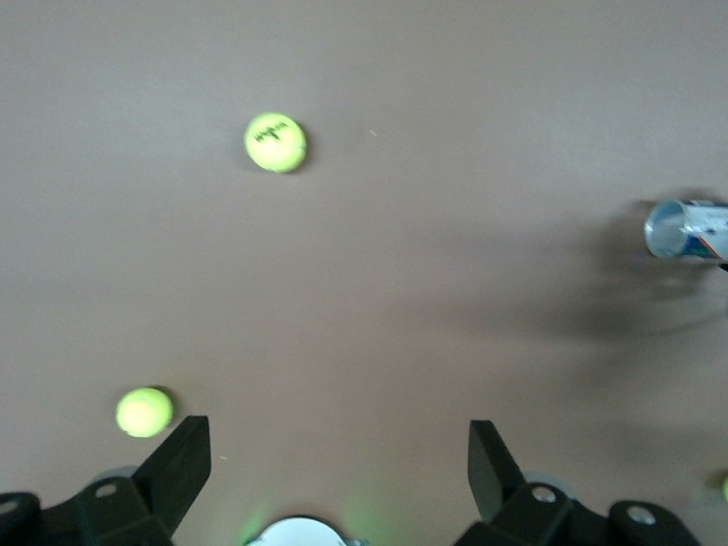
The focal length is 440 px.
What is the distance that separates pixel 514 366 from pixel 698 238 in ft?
0.95

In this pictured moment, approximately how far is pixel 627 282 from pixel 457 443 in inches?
13.49

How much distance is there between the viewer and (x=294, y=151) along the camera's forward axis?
1.743ft

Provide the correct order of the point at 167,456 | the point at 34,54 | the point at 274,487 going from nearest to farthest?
1. the point at 167,456
2. the point at 34,54
3. the point at 274,487

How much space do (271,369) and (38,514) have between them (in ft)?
1.82

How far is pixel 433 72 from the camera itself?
558 millimetres

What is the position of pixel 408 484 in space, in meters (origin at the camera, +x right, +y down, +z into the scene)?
(0.065, 0.324, 0.691)

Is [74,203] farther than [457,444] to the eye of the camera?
No

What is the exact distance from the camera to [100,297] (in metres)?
0.62

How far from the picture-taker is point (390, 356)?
64.3 cm

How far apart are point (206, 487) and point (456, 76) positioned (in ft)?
2.31

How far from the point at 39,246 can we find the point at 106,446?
0.31m

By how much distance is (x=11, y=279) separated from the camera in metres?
0.61

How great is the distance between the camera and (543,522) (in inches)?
3.75

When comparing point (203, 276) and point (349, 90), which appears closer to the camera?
point (349, 90)

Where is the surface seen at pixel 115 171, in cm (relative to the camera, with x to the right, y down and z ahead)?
(-33.4, -14.1, 57.9)

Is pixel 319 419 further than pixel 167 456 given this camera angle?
Yes

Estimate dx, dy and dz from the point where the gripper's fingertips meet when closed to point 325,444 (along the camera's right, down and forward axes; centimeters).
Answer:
(-5.4, 19.2, 50.9)

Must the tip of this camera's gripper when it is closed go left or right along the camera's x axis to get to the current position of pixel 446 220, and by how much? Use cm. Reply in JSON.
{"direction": "right", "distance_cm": 11.8}

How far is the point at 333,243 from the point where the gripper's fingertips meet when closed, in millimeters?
456

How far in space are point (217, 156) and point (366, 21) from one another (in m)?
0.26

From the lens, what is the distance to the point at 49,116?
56.3cm

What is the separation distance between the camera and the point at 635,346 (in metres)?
0.65

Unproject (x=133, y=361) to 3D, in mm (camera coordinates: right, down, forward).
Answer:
(-341, 122, 639)

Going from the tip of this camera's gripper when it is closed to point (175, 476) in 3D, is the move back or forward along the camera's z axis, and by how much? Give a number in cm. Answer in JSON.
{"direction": "back", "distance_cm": 4.1}

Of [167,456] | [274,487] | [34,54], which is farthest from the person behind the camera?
[274,487]

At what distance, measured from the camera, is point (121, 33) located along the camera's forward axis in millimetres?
543
